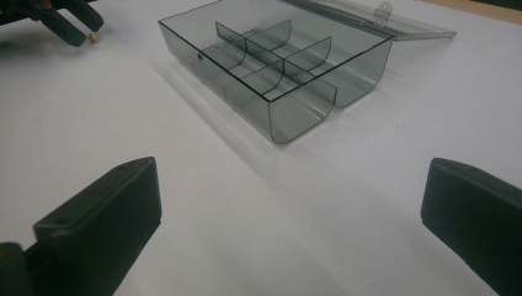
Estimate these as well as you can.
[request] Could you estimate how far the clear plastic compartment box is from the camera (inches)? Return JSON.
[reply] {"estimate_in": 9.2}
